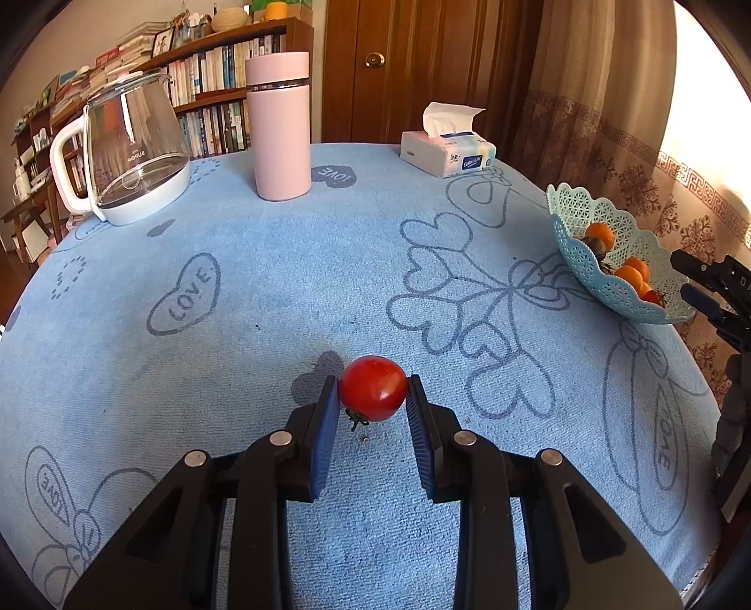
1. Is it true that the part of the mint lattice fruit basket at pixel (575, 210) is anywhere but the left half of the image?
yes
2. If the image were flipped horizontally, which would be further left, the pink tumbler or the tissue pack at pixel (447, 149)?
the tissue pack
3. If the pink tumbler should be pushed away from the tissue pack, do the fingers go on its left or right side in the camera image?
right
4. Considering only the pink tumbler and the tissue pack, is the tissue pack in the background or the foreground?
the background
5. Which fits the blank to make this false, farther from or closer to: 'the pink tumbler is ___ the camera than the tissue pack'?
farther from
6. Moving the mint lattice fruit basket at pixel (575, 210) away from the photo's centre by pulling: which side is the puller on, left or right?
right
